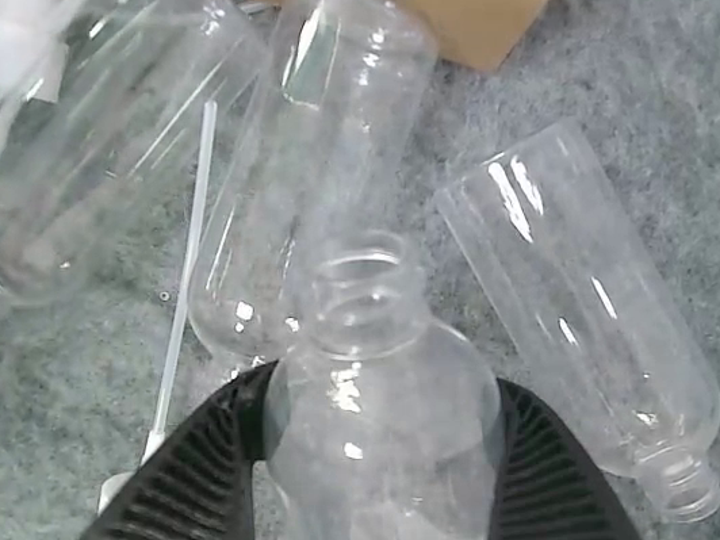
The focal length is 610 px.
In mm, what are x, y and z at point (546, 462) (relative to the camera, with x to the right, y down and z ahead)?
(31, 32, 102)

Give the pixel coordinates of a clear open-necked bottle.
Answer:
[380, 428]

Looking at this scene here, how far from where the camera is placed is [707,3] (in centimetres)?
18.9

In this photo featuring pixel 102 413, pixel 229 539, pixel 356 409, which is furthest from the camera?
pixel 102 413

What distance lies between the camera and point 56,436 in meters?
0.186

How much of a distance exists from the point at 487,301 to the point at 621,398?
0.051 m

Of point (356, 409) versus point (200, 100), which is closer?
point (356, 409)

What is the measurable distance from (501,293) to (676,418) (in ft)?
0.217

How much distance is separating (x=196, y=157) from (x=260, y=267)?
0.130ft

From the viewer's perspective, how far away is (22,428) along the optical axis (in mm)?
185

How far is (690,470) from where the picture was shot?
183 mm

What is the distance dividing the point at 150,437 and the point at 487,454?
0.112 metres

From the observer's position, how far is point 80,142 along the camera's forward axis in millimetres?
187

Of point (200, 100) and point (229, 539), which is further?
point (200, 100)

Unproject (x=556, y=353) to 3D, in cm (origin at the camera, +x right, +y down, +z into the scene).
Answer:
(6.0, 2.6, 18.7)

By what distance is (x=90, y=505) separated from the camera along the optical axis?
0.186m

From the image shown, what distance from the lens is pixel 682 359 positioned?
18.8 centimetres

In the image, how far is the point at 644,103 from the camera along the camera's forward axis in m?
0.189
